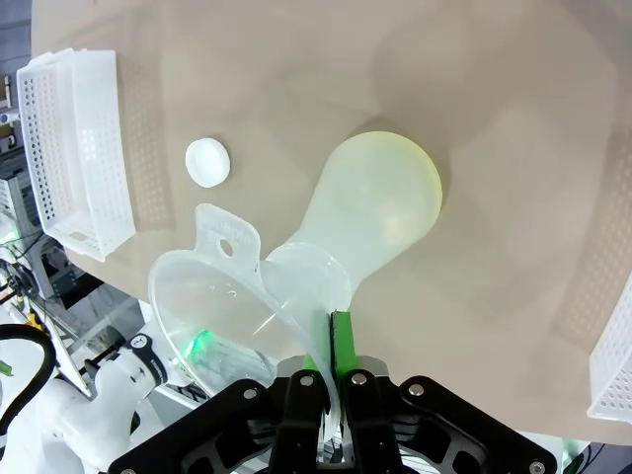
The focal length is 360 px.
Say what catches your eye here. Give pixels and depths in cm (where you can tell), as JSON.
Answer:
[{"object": "flask", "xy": [380, 202]}, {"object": "funnel", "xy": [212, 316], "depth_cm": 15.5}]

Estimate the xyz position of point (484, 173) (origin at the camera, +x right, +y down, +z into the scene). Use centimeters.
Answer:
(13.6, -5.6, 26.6)

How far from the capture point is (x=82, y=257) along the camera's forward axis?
0.613 meters

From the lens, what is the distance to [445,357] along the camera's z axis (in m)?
0.358

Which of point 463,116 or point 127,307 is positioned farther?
point 127,307

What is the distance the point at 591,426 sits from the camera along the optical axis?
308 millimetres

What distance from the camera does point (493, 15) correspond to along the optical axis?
209mm

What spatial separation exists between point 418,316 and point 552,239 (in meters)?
0.155

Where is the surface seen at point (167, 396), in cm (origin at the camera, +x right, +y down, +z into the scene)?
(-42.2, 43.2, 87.7)

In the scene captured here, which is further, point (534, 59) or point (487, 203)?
point (487, 203)

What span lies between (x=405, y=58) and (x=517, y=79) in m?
0.091

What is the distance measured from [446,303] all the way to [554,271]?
0.361ft

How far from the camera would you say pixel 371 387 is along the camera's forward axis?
0.096 m

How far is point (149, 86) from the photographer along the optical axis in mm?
365

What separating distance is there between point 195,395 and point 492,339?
804 millimetres

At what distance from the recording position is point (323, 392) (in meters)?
0.098

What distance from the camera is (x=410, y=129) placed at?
0.909 ft

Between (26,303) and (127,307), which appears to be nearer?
(26,303)
